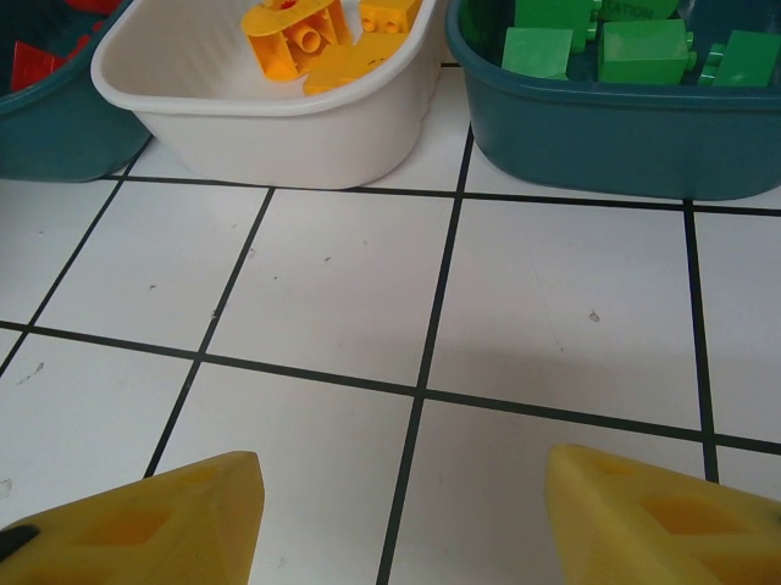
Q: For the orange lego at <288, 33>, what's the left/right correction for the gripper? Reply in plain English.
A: 6.2 centimetres left.
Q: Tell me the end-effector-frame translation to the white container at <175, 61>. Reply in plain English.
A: I'd say 12.5 centimetres left, 7.1 centimetres up and 23.3 centimetres forward.
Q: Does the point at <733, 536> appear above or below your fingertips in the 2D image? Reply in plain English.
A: The point at <733, 536> appears below the fingertips in the 2D image.
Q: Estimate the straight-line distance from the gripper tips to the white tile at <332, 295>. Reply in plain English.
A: Around 13.1 centimetres, I'd say.
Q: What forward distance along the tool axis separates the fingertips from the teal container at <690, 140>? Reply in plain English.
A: Still 11.1 centimetres.
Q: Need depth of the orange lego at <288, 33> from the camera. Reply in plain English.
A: I'd estimate 27.9 centimetres.
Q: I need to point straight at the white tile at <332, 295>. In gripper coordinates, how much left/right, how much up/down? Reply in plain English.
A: To center the white tile at <332, 295> on the tool axis, the gripper moves 2.8 centimetres left and 2.3 centimetres down.
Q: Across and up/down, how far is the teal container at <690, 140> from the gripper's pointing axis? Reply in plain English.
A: In the tool frame, pointing the fingers straight at the teal container at <690, 140> calls for a shift of 10.5 centimetres right and 4.6 centimetres up.
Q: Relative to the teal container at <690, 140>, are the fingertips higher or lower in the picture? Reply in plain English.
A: In the picture, the fingertips appear lower than the teal container at <690, 140>.
